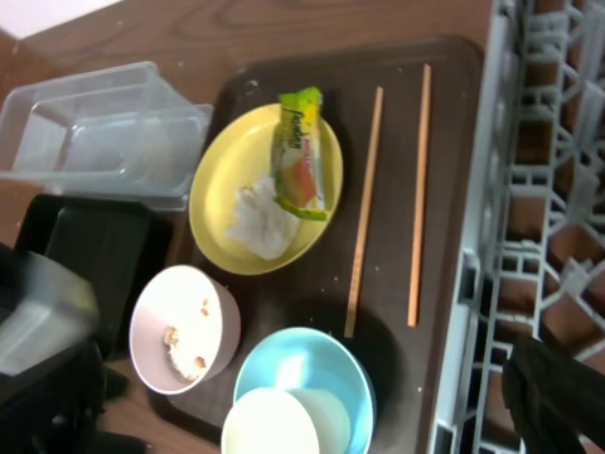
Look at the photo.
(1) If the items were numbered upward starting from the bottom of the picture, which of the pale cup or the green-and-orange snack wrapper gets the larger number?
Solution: the green-and-orange snack wrapper
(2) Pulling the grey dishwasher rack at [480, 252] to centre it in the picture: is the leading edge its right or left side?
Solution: left
